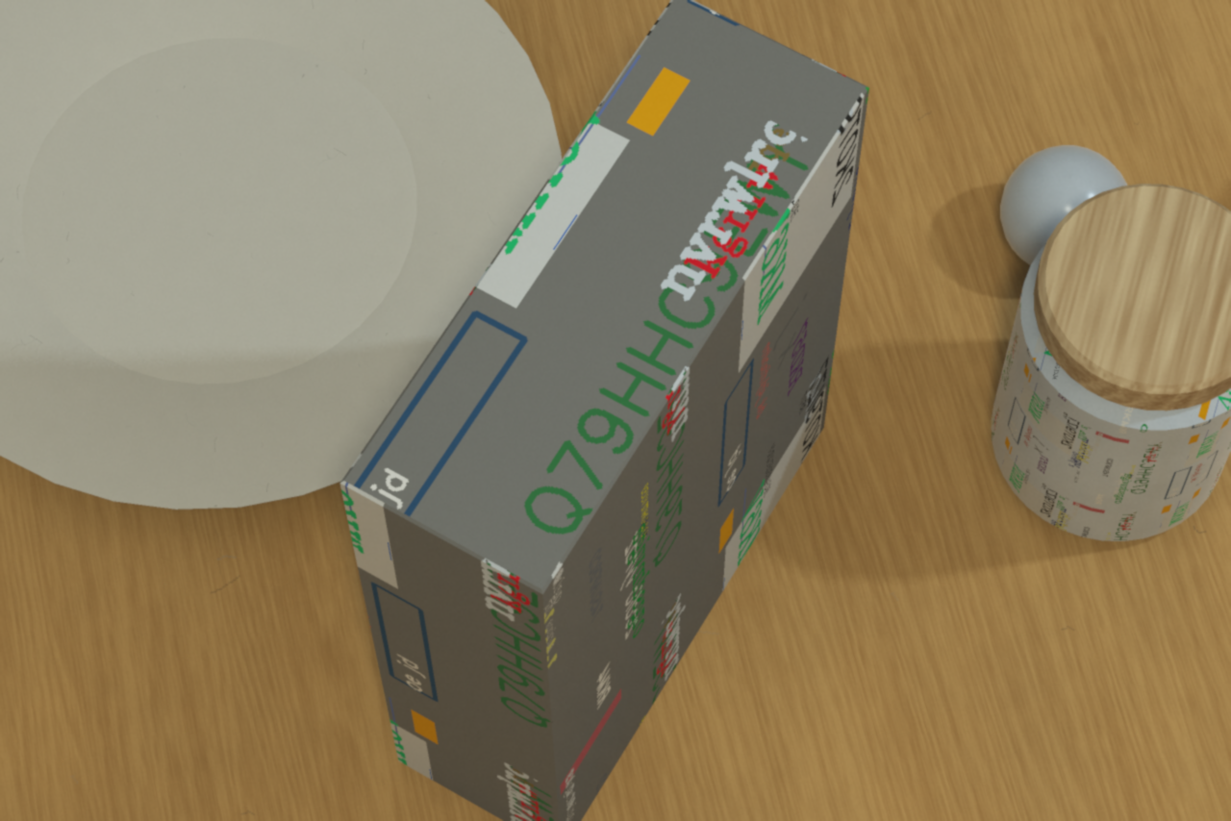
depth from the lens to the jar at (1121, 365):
890 mm
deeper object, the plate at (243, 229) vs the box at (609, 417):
the plate
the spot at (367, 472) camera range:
763 mm
